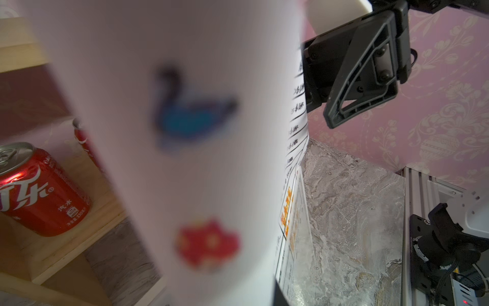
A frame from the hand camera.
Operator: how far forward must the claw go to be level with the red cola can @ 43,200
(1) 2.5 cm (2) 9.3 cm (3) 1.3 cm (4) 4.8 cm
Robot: 2
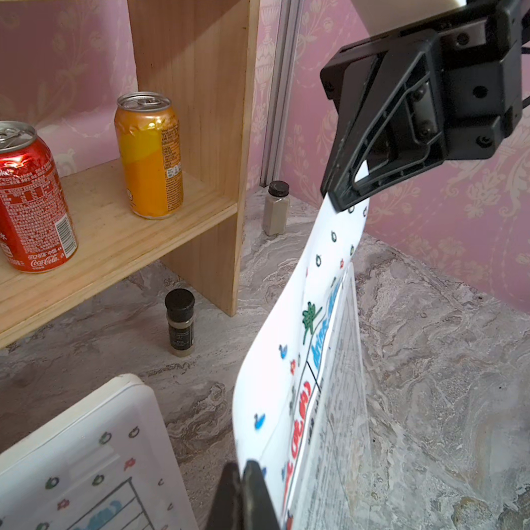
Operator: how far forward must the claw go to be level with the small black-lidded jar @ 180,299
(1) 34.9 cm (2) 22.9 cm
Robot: 1
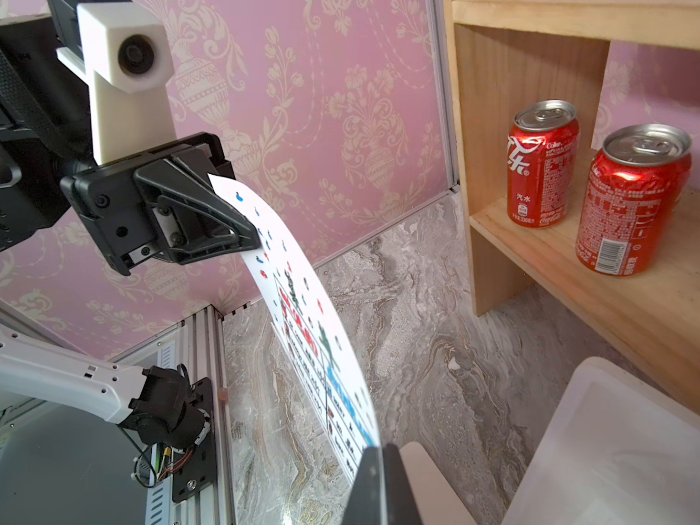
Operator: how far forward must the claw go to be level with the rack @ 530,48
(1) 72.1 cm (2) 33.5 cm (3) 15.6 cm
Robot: 2
